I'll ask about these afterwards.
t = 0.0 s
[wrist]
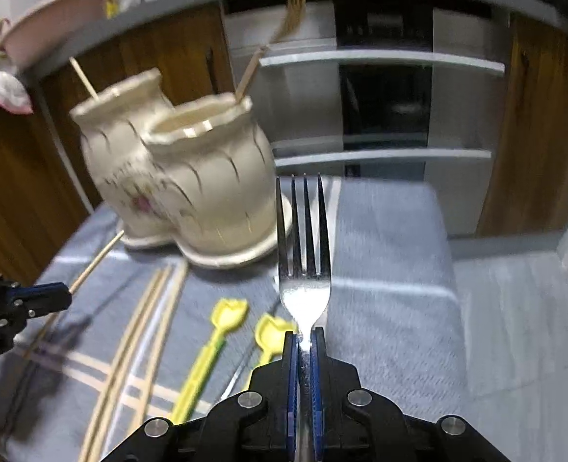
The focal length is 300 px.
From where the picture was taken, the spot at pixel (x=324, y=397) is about 7.7 cm away.
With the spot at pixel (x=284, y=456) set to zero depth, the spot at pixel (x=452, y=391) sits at 7.3 cm.
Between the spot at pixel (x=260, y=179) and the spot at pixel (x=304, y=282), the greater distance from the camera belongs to the spot at pixel (x=260, y=179).
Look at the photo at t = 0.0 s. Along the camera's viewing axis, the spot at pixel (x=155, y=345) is 19.2 cm out.
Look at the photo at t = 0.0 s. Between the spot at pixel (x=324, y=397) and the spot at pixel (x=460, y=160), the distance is 66.7 cm.
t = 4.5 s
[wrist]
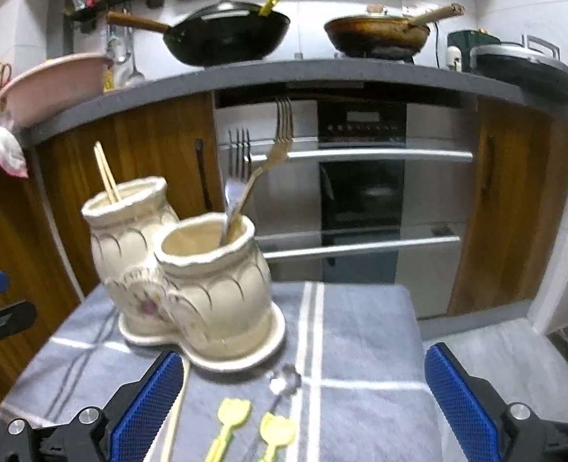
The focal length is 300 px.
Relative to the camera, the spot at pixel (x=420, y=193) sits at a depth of 64.3 cm.
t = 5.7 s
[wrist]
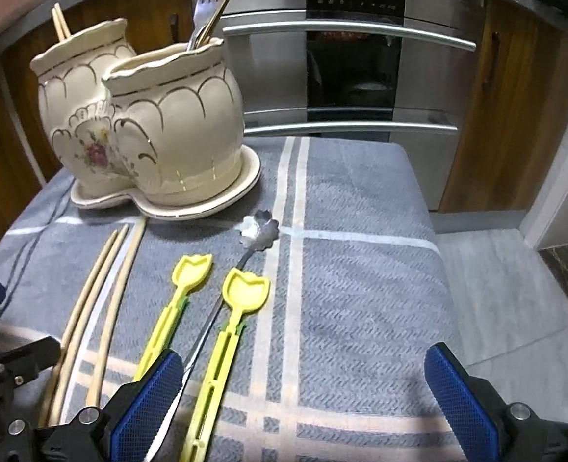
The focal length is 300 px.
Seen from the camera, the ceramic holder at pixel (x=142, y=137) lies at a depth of 15.2 cm.
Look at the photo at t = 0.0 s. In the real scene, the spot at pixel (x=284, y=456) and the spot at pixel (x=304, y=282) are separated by 9.0 cm, point to point.
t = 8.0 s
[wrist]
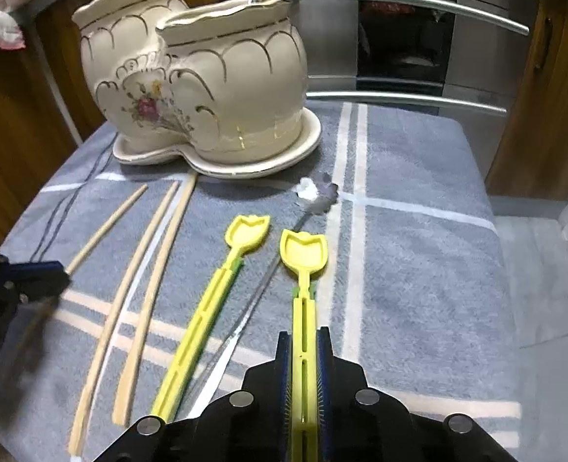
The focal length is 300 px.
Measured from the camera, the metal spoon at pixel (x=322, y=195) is 18.0 cm away.
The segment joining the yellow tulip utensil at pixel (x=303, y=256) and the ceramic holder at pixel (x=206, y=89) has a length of 10.3 cm.
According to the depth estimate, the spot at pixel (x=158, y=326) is 14.4 cm from the camera.
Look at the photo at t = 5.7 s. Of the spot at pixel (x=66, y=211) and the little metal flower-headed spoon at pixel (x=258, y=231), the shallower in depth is the little metal flower-headed spoon at pixel (x=258, y=231).
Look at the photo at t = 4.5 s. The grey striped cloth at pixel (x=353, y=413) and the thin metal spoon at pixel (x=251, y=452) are 8.3 cm apart.
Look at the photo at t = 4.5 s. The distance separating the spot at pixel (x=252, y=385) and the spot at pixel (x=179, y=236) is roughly 14.0 cm.
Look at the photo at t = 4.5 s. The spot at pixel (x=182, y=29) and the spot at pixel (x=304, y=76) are 37.5 cm apart.
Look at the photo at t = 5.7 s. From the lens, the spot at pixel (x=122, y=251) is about 20.1 cm away.
